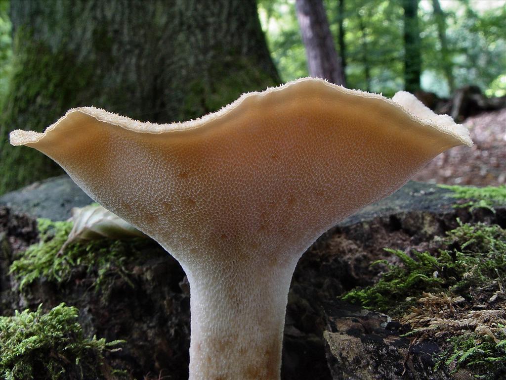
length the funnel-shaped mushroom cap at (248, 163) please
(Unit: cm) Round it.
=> About 9 cm
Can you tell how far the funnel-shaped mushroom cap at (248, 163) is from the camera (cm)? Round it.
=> About 9 cm
